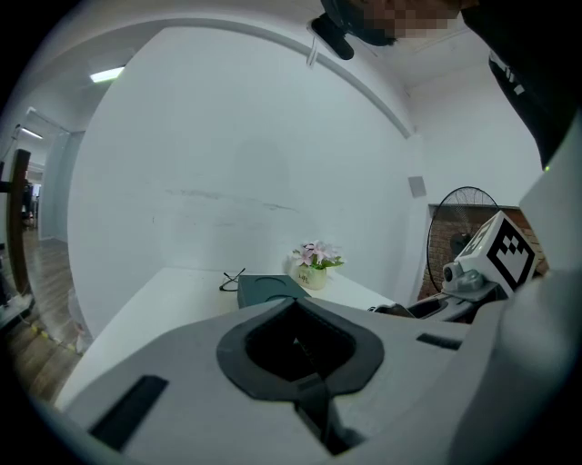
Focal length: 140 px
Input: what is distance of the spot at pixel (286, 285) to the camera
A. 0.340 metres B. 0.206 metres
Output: A.
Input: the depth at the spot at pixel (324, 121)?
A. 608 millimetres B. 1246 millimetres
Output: A.
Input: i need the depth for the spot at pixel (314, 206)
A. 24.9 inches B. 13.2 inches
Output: A.
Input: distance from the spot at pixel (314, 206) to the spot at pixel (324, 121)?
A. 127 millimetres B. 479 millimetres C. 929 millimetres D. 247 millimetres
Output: B.
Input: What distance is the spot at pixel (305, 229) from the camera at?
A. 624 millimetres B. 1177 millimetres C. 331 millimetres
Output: A.
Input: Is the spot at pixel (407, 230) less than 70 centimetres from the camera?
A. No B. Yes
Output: A.
